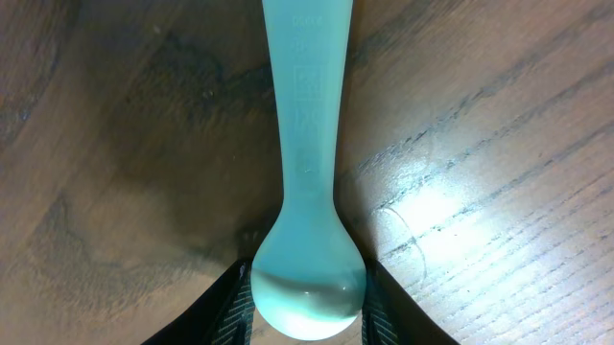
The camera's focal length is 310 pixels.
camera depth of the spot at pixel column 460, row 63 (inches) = 2.6
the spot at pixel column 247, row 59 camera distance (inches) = 2.6
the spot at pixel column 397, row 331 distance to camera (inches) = 2.4
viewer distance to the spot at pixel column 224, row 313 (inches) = 2.7
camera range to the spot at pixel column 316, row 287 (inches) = 3.2
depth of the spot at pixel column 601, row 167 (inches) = 3.0
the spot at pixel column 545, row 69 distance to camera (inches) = 2.6
